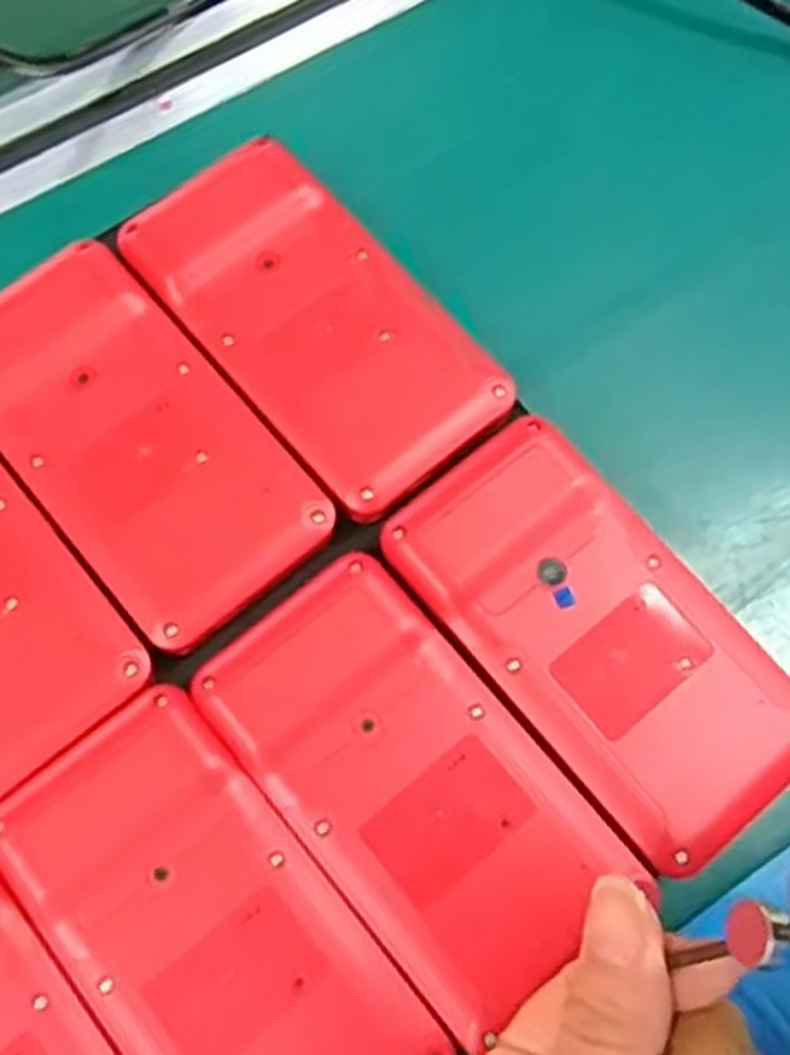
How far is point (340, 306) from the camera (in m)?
0.31
